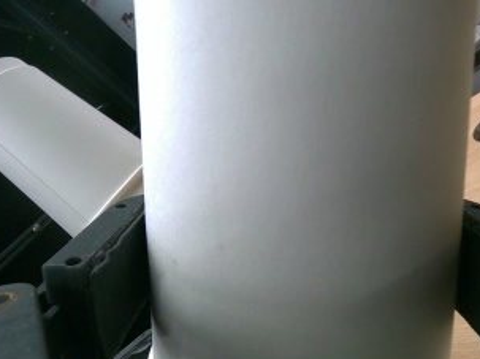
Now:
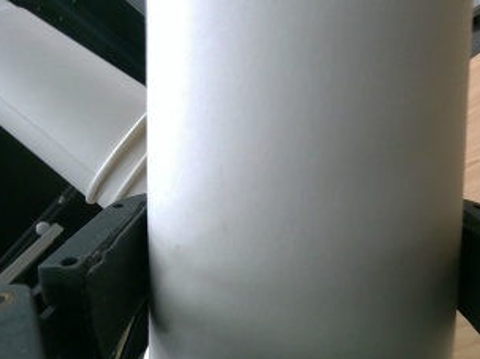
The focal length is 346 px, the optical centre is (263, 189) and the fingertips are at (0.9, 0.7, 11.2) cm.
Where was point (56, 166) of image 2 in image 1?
[51, 213]
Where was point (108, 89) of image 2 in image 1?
[107, 142]
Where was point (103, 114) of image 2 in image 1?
[100, 166]
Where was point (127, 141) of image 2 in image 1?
[122, 191]
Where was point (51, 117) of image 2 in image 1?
[51, 167]
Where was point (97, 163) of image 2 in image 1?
[91, 212]
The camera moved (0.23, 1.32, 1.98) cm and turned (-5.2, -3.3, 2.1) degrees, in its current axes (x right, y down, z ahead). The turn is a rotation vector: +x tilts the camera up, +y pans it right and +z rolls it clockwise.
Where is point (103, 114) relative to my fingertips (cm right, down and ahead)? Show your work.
Match in image 1: (100, 166)
Lens distortion: small
Without the rotation = (100, 166) rotated by (5.2, 3.3, -2.1) degrees = (121, 141)
Disparity in y = 141 − 114 = 27 px
Pixels from centre = 141 − 189 = -48 px
Depth = (focal length × move down − pixels from centre × move ahead) ÷ disparity = (346 × 1.32 − (-48) × 1.98) ÷ 27 = (456.72 − (-95.04)) ÷ 27 = 551.76 ÷ 27 = 20.4 cm
Right of the camera = (x − centre x) × depth ÷ focal length = (103 − 263) × 20.4 ÷ 346 = -9.4 cm
Down from the camera = (y − centre y) × depth ÷ focal length = (114 − 189) × 20.4 ÷ 346 = -4.4 cm
From the fingertips = (right, down, depth) − fingertips = (-9.4, -4.4, 20.4) − (0.9, 0.7, 11.2) = (-10.3, -5.1, 9.2) cm
Would closing now pinch that exact spot? no
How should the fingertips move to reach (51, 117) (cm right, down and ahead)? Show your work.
Match in image 1: (51, 167)
Lens distortion: small
Without the rotation = (51, 167) rotated by (5.2, 3.3, -2.1) degrees = (75, 144)
Disparity in y = 144 − 117 = 27 px
Pixels from centre = 144 − 189 = -45 px
Depth = (focal length × move down − pixels from centre × move ahead) ÷ disparity = (346 × 1.32 − (-45) × 1.98) ÷ 27 = (456.72 − (-89.1)) ÷ 27 = 545.82 ÷ 27 = 20.2 cm
Right of the camera = (x − centre x) × depth ÷ focal length = (51 − 263) × 20.2 ÷ 346 = -12.4 cm
Down from the camera = (y − centre y) × depth ÷ focal length = (117 − 189) × 20.2 ÷ 346 = -4.2 cm
From the fingertips = (right, down, depth) − fingertips = (-12.4, -4.2, 20.2) − (0.9, 0.7, 11.2) = (-13.3, -4.9, 9.0) cm
Would closing now pinch that exact spot? no
